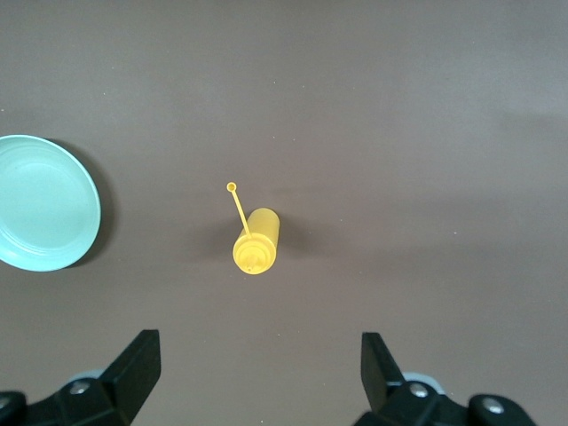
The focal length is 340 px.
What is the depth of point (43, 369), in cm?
57.2
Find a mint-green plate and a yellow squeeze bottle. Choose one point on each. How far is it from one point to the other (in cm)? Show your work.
Mint-green plate: pixel (50, 204), depth ~ 50.5 cm
Yellow squeeze bottle: pixel (257, 241), depth ~ 36.5 cm
Gap in the image plane ~ 32.4 cm
Depth gap = 50.5 - 36.5 = 14.0 cm
Distance = sqrt(gap in the image plane**2 + depth gap**2) = sqrt(32.4**2 + 14.0**2) = 35.3 cm
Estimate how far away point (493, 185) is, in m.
0.493
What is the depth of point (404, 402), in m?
0.099
